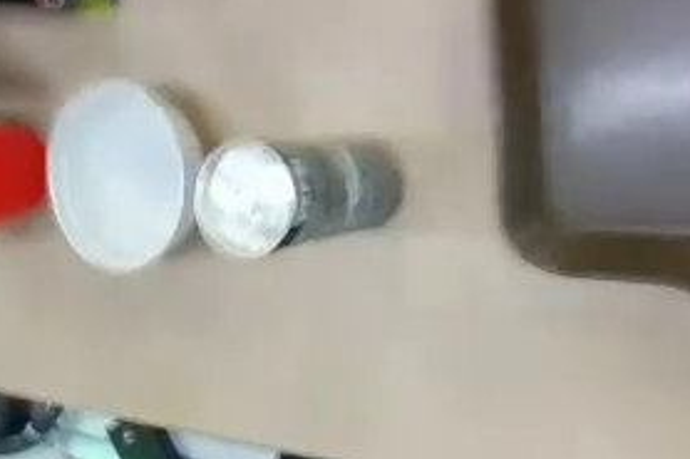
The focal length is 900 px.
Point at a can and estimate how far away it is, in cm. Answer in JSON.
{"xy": [269, 197], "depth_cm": 38.8}
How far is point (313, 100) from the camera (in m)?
0.496
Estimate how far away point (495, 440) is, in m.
0.463
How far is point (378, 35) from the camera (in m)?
0.464
